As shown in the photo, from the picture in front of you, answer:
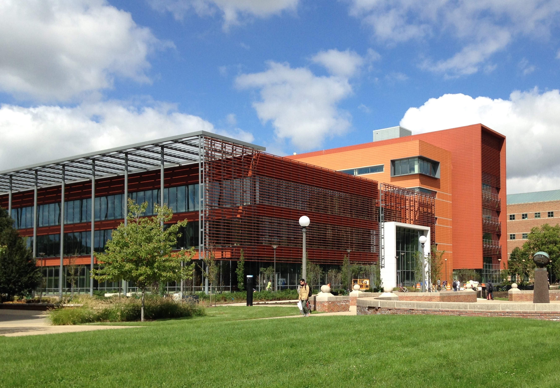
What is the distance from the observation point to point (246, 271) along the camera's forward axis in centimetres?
4675

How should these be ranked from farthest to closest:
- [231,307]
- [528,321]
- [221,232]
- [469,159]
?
[469,159] > [221,232] > [231,307] > [528,321]

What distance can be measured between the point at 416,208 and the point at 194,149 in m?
35.2

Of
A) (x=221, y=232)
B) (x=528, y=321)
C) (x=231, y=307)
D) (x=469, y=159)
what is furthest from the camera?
(x=469, y=159)

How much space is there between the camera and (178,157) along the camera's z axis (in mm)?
46094

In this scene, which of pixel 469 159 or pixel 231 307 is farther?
pixel 469 159

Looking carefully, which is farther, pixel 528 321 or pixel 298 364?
pixel 528 321

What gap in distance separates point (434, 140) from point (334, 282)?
1374 inches

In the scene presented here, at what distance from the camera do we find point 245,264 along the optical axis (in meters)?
46.6

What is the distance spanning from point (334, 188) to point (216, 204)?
17.0 m

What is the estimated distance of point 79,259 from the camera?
56062 mm

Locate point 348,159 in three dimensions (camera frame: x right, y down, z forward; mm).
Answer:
(9680, -4810, 77625)

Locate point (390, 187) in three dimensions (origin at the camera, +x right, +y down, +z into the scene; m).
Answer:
(13.15, -0.82, 65.62)

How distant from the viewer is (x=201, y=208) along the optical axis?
1876 inches

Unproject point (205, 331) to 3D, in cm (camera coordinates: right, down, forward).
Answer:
(-192, 356, 1429)

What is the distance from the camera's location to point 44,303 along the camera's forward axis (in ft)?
114

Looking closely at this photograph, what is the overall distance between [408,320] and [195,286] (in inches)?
1213

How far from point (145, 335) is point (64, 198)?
45.8 m

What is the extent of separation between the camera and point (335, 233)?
56000mm

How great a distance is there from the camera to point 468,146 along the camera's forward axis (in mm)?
77250

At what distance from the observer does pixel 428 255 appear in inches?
2362

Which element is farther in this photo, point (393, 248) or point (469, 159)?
point (469, 159)

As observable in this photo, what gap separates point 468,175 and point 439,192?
5.31 metres
